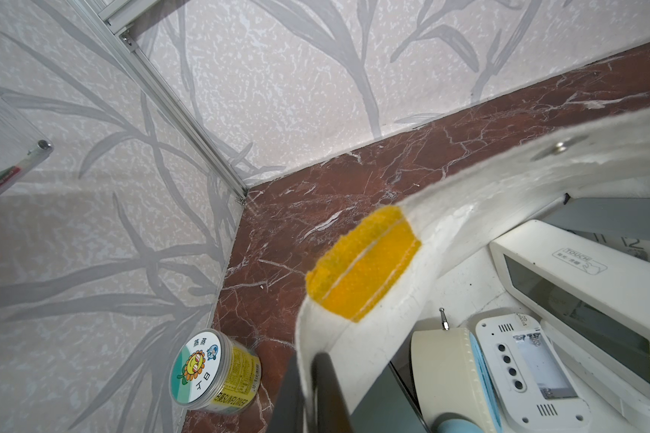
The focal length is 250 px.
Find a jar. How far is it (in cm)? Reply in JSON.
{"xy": [217, 367], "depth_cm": 29.4}
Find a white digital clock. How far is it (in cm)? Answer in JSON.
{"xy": [602, 295], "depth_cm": 17.1}
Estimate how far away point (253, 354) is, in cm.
36.9
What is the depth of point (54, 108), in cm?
36.5
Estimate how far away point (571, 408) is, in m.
0.19
